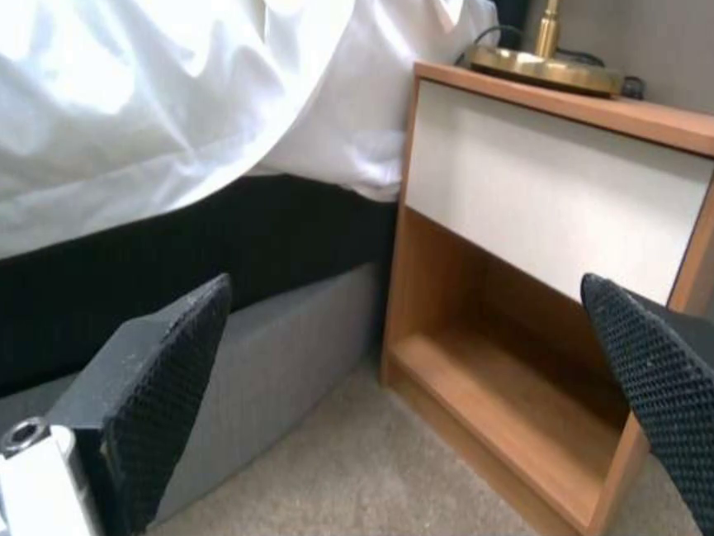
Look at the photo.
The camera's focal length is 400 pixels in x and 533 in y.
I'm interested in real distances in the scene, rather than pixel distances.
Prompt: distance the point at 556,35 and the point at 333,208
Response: Approx. 381 millimetres.

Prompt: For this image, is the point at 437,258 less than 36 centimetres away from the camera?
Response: No.

